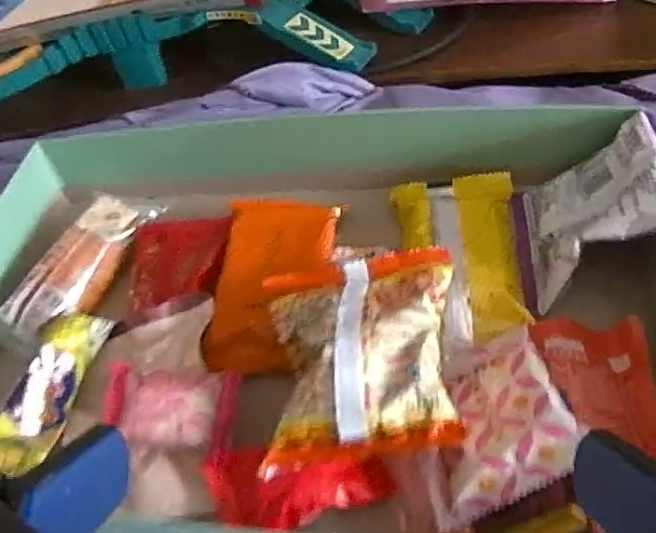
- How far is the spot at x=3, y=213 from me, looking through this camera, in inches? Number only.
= 15.7
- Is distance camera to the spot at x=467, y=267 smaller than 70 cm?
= Yes
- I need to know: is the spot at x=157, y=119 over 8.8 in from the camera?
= Yes
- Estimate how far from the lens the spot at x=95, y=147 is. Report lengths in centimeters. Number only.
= 42.2
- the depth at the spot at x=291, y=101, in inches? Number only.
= 18.2
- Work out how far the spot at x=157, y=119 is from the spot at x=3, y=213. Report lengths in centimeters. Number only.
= 14.1
